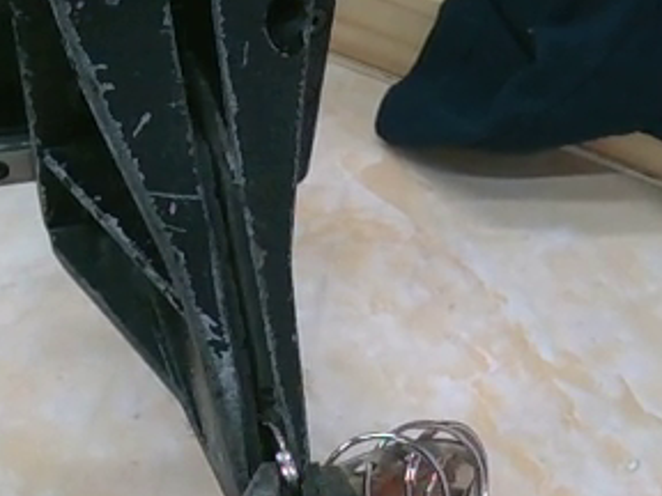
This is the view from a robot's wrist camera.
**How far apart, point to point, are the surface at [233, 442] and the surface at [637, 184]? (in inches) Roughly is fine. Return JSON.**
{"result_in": 13}

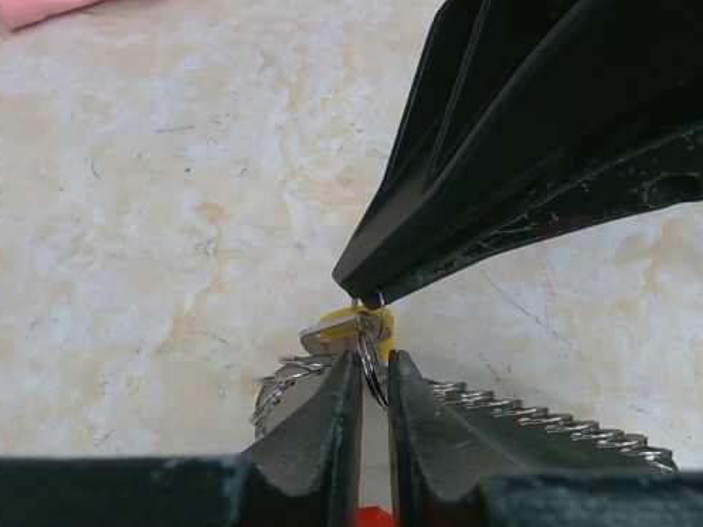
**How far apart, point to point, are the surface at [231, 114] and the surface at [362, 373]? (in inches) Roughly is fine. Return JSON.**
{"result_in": 11}

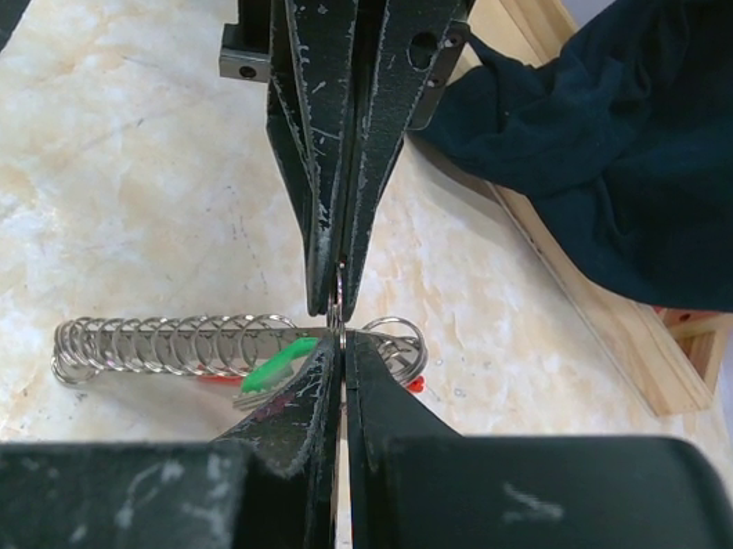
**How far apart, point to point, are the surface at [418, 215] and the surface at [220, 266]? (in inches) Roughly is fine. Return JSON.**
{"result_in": 6}

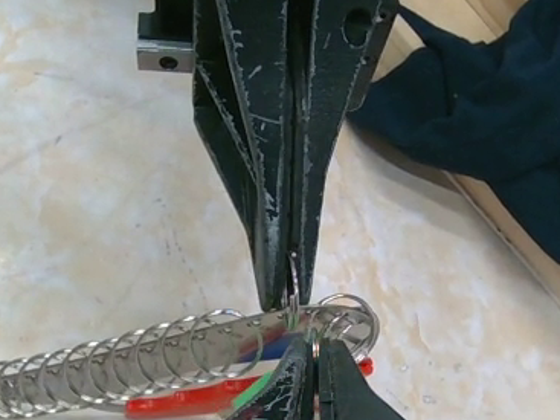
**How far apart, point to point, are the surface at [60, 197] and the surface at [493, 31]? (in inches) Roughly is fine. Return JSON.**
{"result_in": 19}

